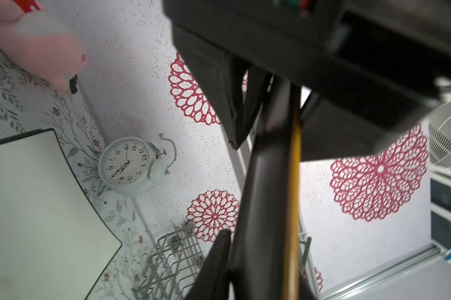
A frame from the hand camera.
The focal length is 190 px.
Query: Reading the image from right to left, which do you come to first, the pink plush toy seen at 35,35 or the white alarm clock seen at 125,166? Return JSON.
Result: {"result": "the white alarm clock"}
Query: If the white black-edged square plate seen at 40,202 gets towed away from the middle of the image, which side goes first, right or left? Return JSON.
Result: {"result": "left"}
Query: From the camera's perspective, is 'to the left of the pink plush toy seen at 35,35' a wrong description of where the white alarm clock seen at 125,166 is? Return JSON.
Result: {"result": "yes"}
Query: A laser rangefinder at the camera fires one pulse that strikes both the pink plush toy seen at 35,35 and the white alarm clock seen at 125,166. Does the reflection off the pink plush toy seen at 35,35 come back earlier? Return JSON.
Result: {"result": "yes"}
